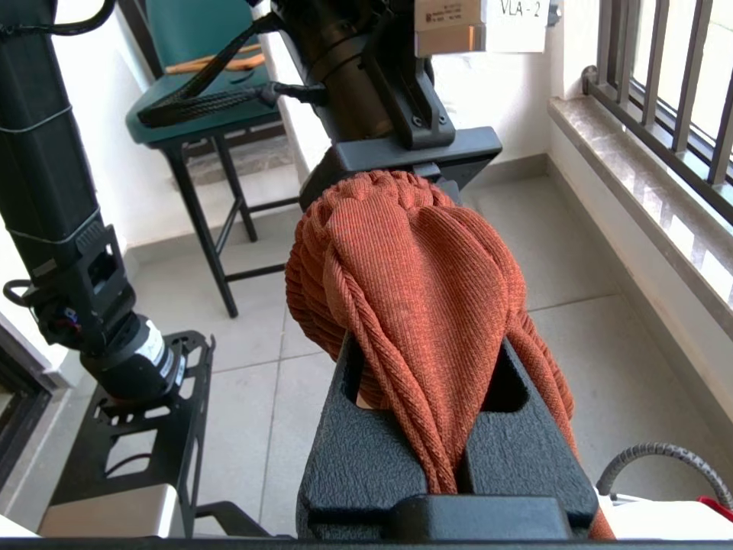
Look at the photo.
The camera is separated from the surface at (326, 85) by 282 mm.
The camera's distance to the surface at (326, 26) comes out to 280 mm.
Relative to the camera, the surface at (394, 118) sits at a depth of 268 mm.
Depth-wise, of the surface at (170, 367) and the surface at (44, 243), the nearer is the surface at (44, 243).
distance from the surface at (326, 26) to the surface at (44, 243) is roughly 320 mm
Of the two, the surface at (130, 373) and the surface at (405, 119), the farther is the surface at (130, 373).
